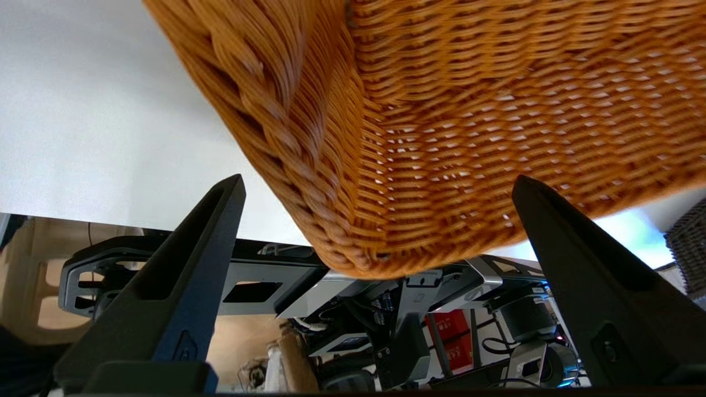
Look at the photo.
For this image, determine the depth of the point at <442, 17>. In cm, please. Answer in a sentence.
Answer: The point at <442, 17> appears at a camera distance of 15.9cm.
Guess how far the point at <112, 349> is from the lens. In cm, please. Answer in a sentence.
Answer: The picture puts the point at <112, 349> at a depth of 6.4cm.
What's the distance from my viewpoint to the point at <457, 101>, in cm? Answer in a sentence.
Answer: The depth at the point at <457, 101> is 19.2cm.
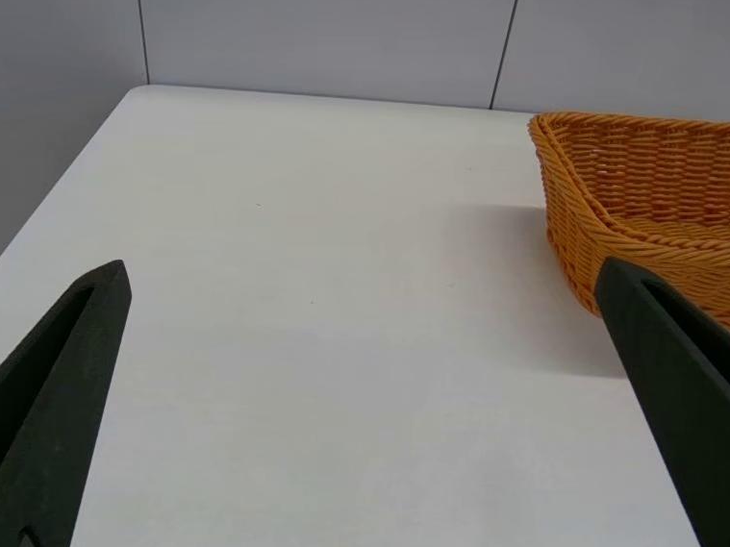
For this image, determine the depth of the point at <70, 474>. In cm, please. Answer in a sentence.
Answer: The point at <70, 474> appears at a camera distance of 8.6cm.
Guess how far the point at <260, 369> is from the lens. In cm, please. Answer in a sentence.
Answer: The picture puts the point at <260, 369> at a depth of 37.6cm.
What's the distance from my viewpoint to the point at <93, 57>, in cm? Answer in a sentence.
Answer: The depth at the point at <93, 57> is 69.3cm.
